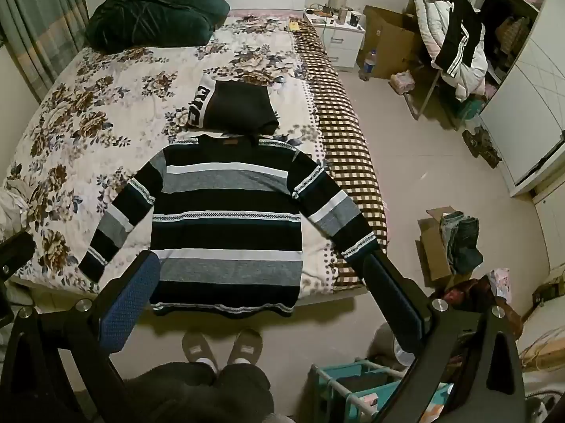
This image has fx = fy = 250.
- If the camera pans right, does the dark green garment at <163, 12> leave the frame earlier or later than whatever is at the centre right now?
A: earlier
B: later
- A
- Rotate the picture 90 degrees clockwise: which edge, bottom or top, is the dark green garment at <163, 12> now closer to?
A: top
B: bottom
- A
